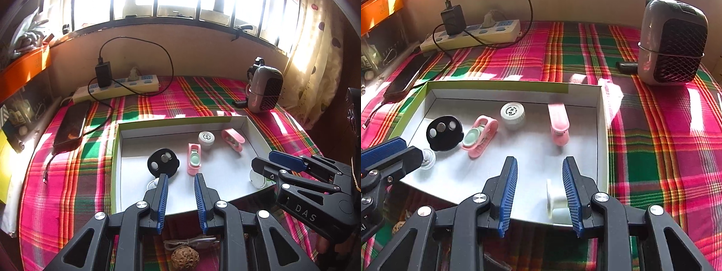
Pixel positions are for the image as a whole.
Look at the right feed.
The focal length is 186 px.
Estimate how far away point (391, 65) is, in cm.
40.1
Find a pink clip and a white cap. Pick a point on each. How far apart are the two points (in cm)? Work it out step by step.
Pink clip: pixel (558, 124), depth: about 17.9 cm
White cap: pixel (512, 114), depth: about 20.1 cm
Difference across the image: about 4.9 cm
Depth difference = 20.1 - 17.9 = 2.2 cm
Straight-line distance = sqrt(difference across the image^2 + depth difference^2) = sqrt(4.9^2 + 2.2^2) = 5.4 cm
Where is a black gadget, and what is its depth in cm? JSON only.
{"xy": [494, 266], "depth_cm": 10.1}
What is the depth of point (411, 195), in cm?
16.1
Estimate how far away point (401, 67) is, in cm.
38.0
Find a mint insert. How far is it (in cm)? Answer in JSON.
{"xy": [478, 136], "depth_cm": 18.2}
